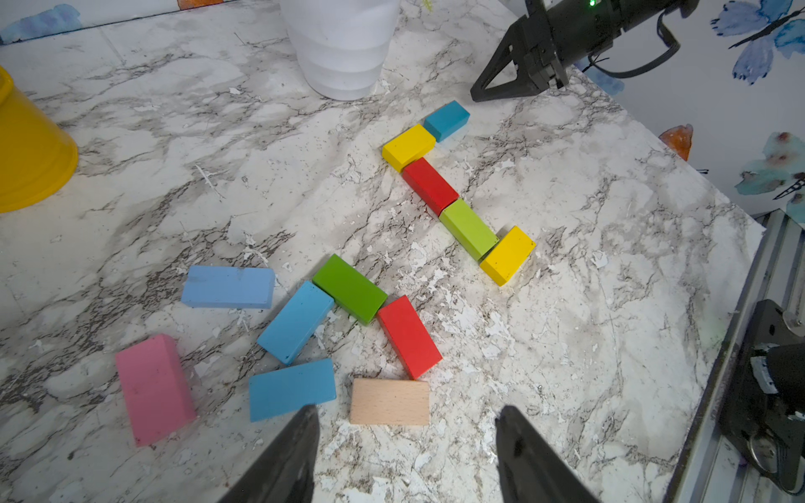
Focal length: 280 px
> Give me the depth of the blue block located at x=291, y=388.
approx. 203 mm
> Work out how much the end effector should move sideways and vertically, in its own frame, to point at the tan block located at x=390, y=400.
left: 12 mm, down: 99 mm
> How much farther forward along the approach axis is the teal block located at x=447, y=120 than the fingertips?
approx. 323 mm
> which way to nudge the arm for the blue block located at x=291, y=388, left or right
left
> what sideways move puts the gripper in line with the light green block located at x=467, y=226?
right: 64 mm
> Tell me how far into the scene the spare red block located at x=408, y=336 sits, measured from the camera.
approx. 234 mm
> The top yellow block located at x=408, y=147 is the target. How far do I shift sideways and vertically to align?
right: 4 mm, up: 46 mm
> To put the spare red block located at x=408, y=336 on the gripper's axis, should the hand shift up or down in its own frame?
down
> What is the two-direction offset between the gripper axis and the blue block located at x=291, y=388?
left: 83 mm, down: 84 mm
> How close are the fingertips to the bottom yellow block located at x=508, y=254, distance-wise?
approx. 228 mm
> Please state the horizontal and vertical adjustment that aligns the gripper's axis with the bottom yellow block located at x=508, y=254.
right: 105 mm, down: 42 mm
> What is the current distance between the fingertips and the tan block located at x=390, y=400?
approx. 129 mm
